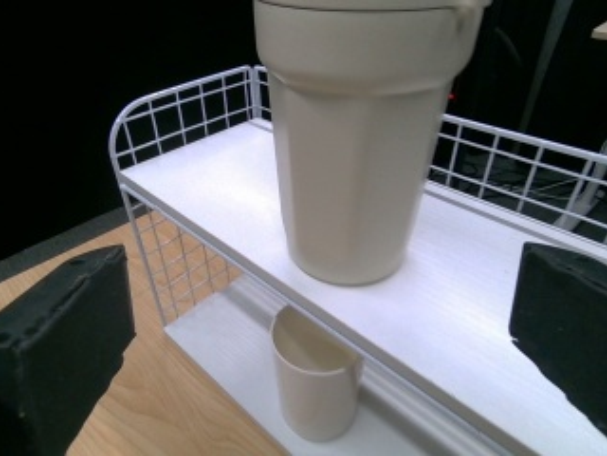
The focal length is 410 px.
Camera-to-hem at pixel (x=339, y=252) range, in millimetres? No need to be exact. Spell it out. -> Not in frame
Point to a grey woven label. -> Grey woven label not found
